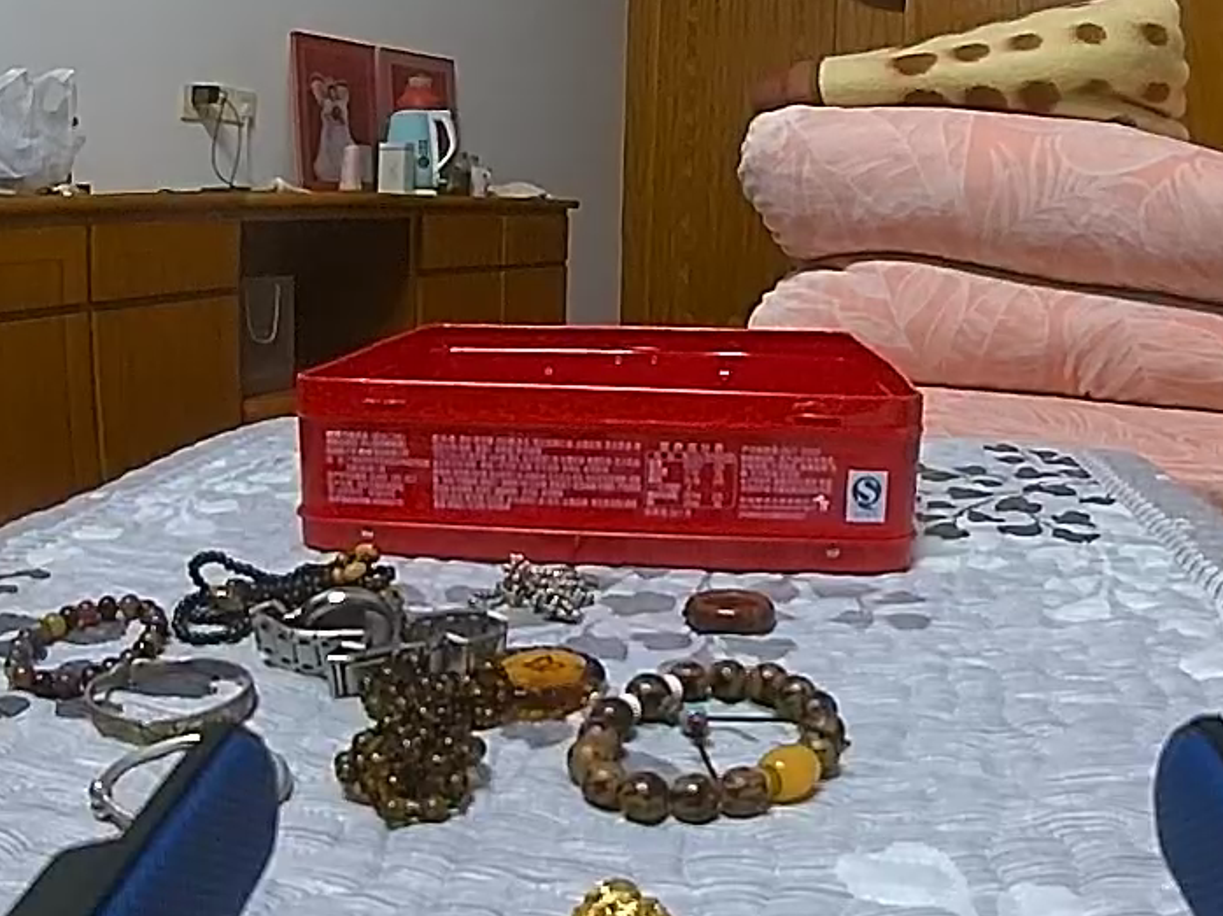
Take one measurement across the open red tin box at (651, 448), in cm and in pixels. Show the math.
True size ≈ 23.9 cm
Edge pixels: (299, 440), (919, 455)
Apparent size = √((919 − 299)² + (455 − 440)²) = 620 px
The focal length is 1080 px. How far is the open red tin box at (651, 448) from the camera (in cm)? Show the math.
Depth = focal length × true size ÷ apparent size = 1080 × 23.9 ÷ 620 = 41.6 cm
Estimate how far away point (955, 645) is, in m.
0.338
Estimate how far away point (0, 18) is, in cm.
172.6
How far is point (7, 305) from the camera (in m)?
1.452
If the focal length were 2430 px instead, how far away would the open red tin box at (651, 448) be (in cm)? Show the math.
Depth = focal length × true size ÷ apparent size = 2430 × 23.9 ÷ 620 = 93.7 cm
